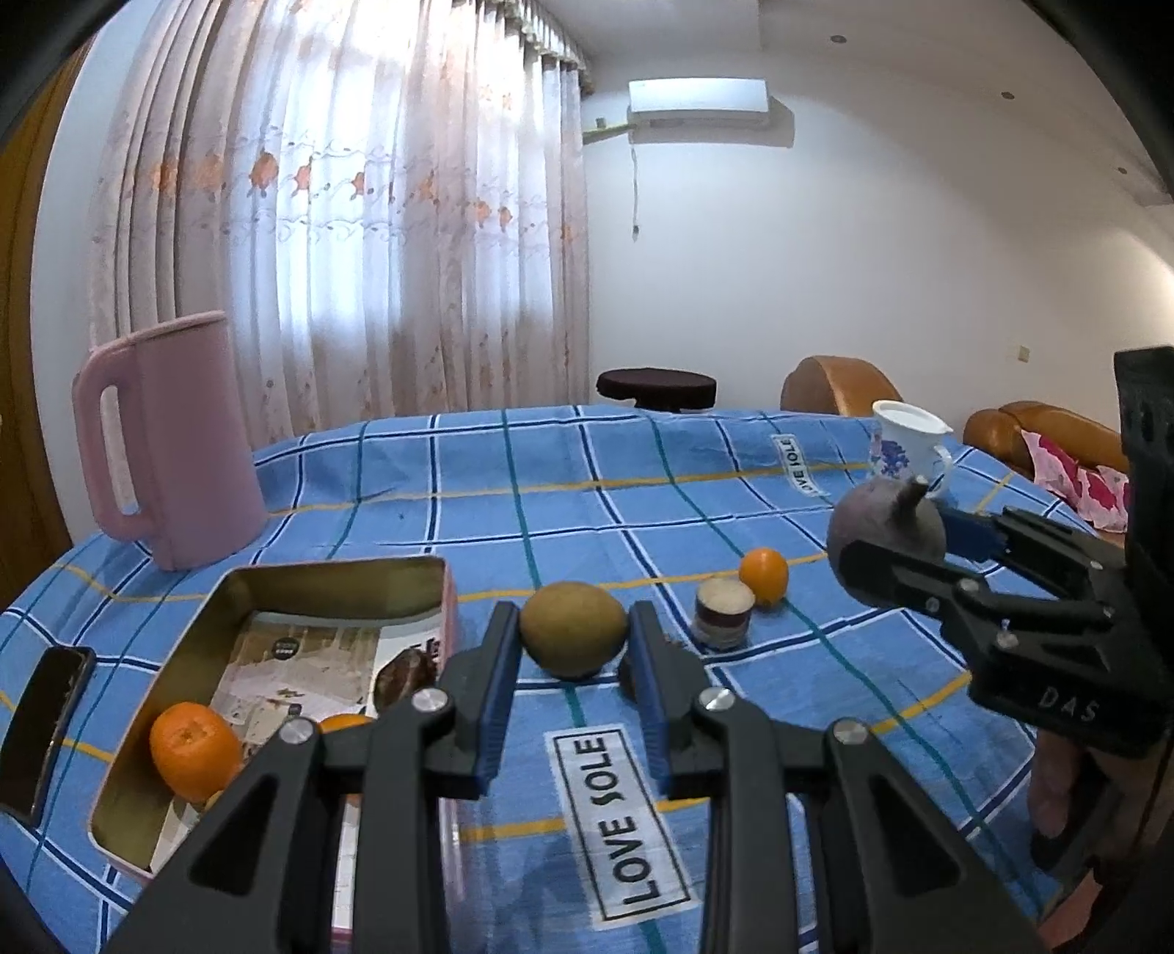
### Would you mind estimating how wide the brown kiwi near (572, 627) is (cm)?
About 2.7 cm

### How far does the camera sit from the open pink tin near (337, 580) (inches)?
About 9.3 in

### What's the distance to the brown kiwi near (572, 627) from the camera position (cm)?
About 10.9 cm

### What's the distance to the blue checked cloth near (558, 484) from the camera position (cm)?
About 43.6 cm

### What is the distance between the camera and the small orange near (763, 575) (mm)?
About 265 mm

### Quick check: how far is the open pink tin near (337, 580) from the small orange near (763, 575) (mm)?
About 261 mm

